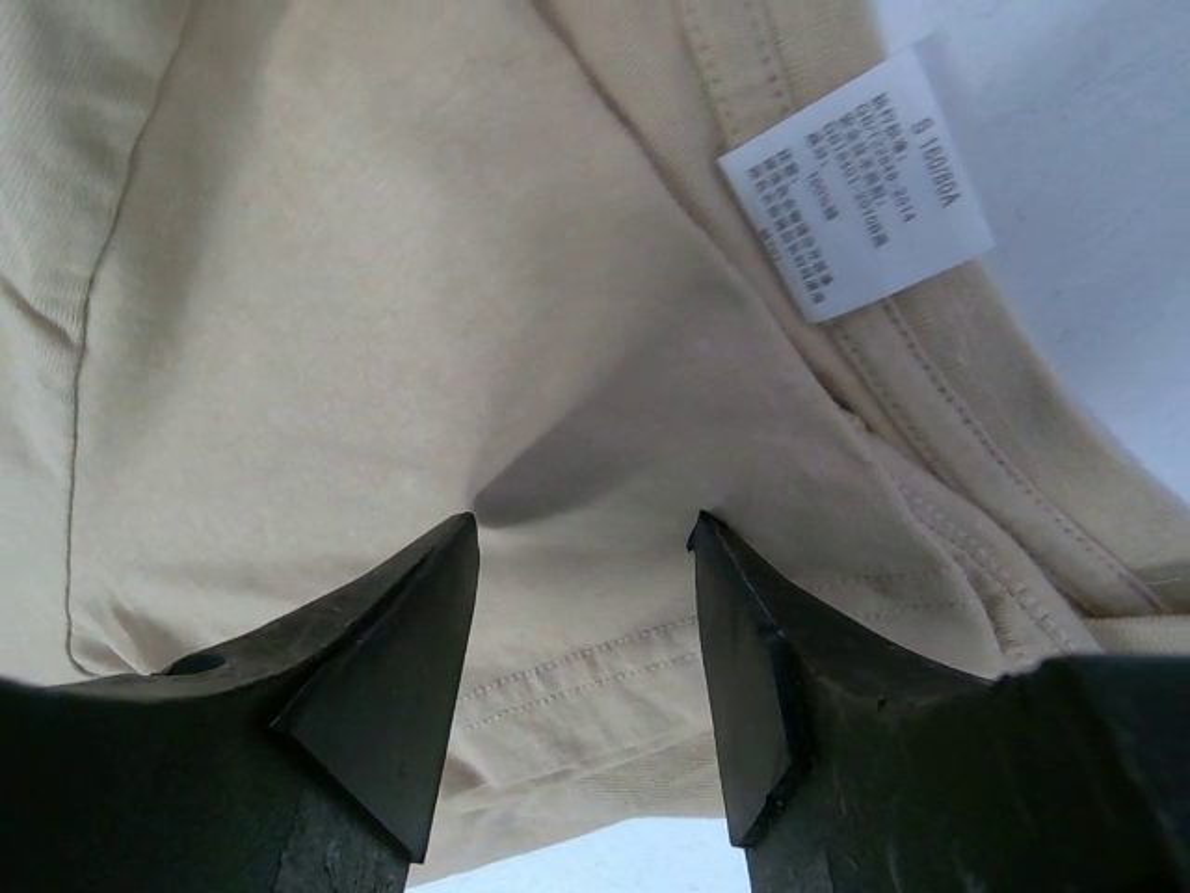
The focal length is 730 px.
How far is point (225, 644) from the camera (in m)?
0.09
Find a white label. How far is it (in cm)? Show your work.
Pixel: (856, 186)
Edge pixels: (816, 102), (908, 287)
Apparent size = √((908 - 816)² + (287 - 102)²) = 207 px
Physical size ≈ 3.3 cm
Depth = focal length · physical size / apparent size = 730 · 3.3 / 207 = 11.6 cm
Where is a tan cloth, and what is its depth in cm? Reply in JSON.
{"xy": [374, 279], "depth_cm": 13.9}
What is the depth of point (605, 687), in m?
0.17
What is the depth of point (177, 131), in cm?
13.5
